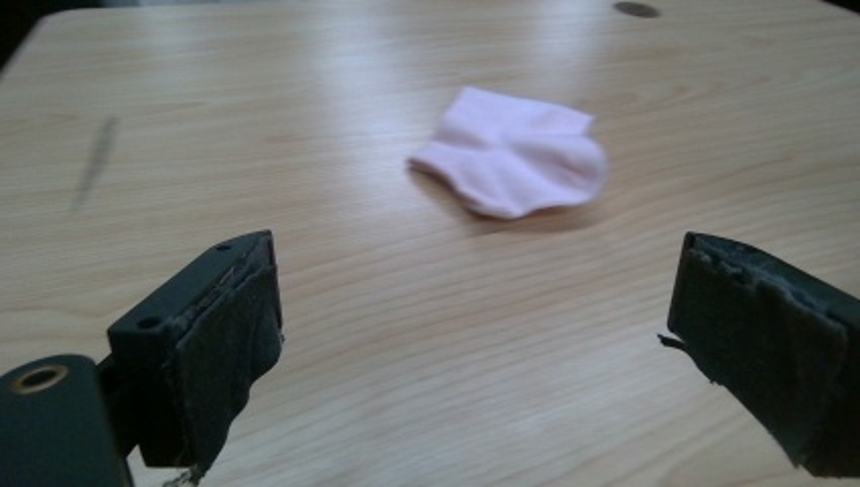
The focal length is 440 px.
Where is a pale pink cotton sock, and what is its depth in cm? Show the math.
Position in the image: (512, 151)
Edges: (430, 141), (605, 177)
Size in pixels = √((605 − 430)² + (177 − 141)²) = 179 px
Physical size ≈ 9.6 cm
Depth = focal length × physical size ÷ size in pixels = 440 × 9.6 ÷ 179 = 23.6 cm
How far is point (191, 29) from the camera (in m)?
0.36
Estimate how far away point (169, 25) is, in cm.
36.1
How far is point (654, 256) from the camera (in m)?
0.20
